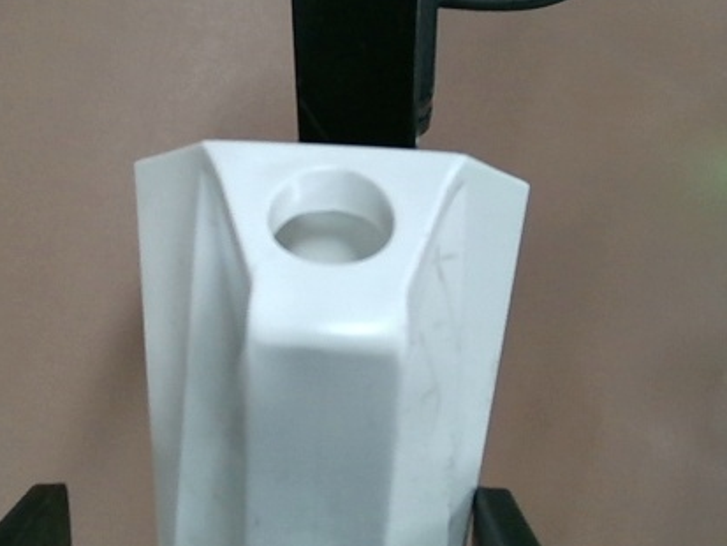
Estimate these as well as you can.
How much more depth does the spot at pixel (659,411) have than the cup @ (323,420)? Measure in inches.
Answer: 22.0
